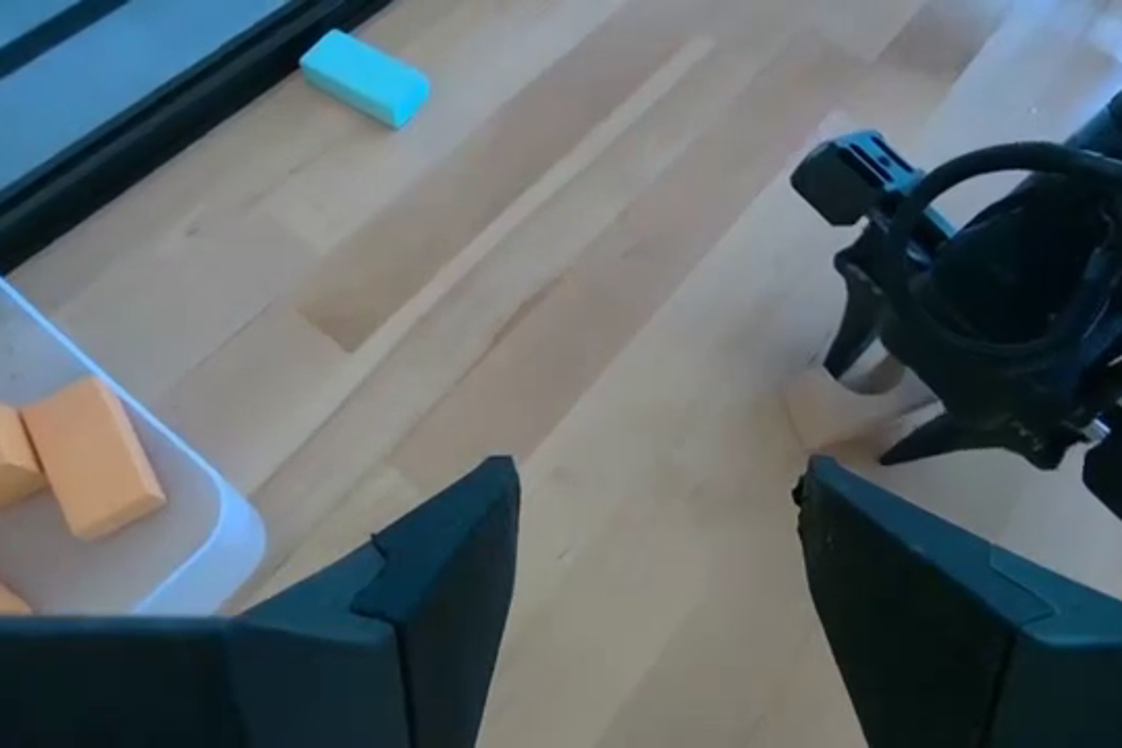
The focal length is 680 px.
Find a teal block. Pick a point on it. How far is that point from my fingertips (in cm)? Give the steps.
Where the fingertips would meet: pixel (654, 499), depth: about 11.0 cm
Teal block: pixel (348, 69), depth: about 35.5 cm
Forward = object depth - fingertip depth = 35.5 - 11.0 = 24.5 cm
Right of the fingertips: about -14.0 cm
Down from the fingertips: about -18.5 cm
Straight-line distance = sqrt(forward^2 + right^2 + down^2) = sqrt(24.5^2 + (-14.0)^2 + (-18.5)^2) = 33.7 cm
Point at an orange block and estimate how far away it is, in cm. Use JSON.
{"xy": [84, 439], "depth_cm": 25.9}
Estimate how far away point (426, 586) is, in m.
0.068
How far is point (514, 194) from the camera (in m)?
0.350
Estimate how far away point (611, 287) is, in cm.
33.4
